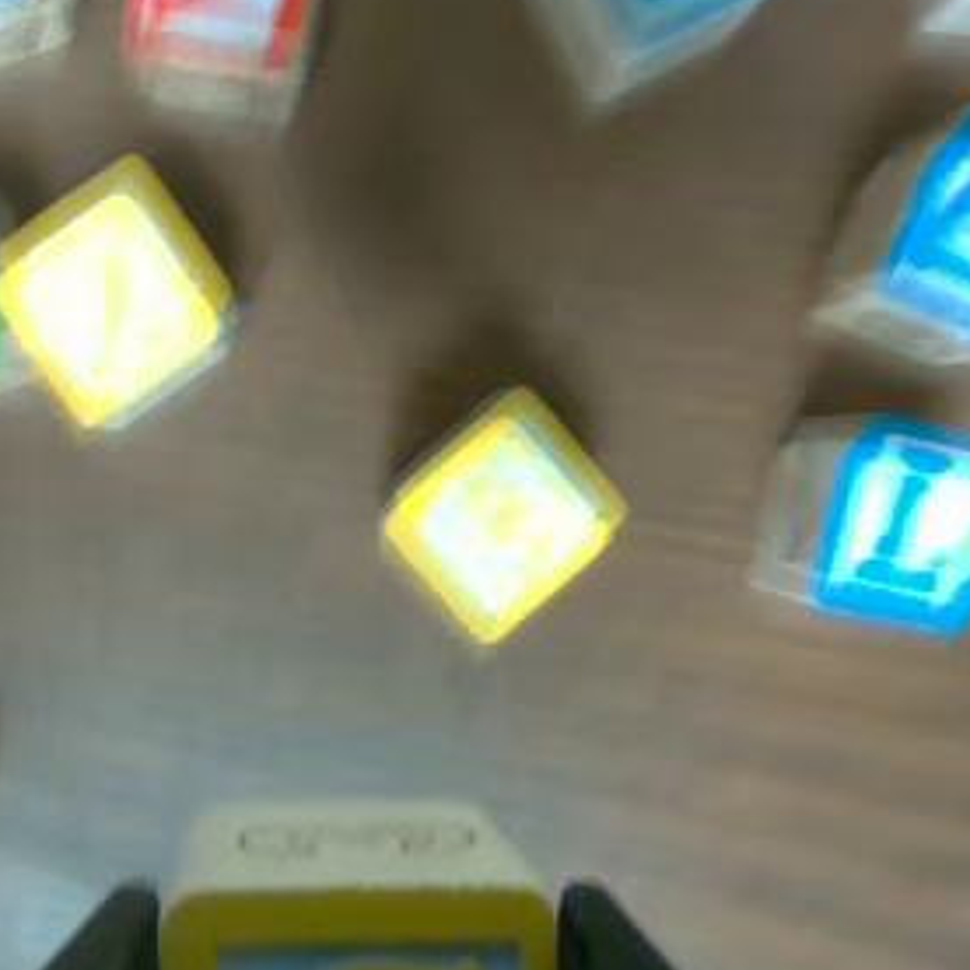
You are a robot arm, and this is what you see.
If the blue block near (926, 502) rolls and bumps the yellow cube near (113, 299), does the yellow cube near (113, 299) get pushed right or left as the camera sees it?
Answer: left
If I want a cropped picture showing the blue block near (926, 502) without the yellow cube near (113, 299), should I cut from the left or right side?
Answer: left
